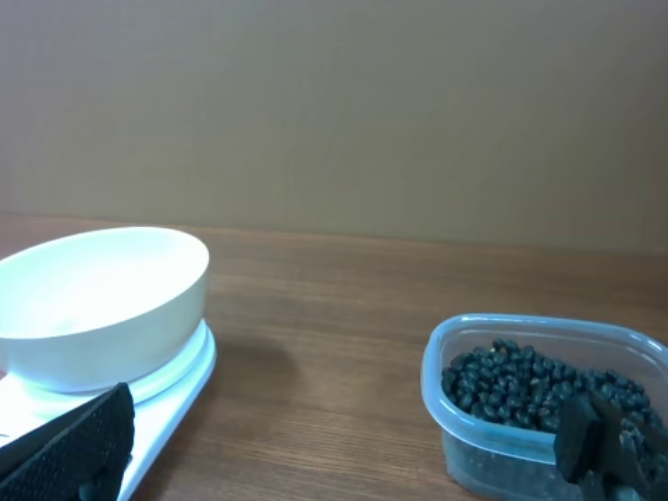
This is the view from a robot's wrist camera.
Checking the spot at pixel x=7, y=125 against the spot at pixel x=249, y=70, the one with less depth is the spot at pixel x=249, y=70.
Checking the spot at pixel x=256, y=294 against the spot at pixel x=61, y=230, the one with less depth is the spot at pixel x=256, y=294.
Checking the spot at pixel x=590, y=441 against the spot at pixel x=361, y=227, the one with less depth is the spot at pixel x=590, y=441.
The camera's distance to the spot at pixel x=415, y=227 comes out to 62 centimetres.
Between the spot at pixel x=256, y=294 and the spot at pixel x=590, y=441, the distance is 44 centimetres.
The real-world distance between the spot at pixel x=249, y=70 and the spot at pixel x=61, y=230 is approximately 38 centimetres.
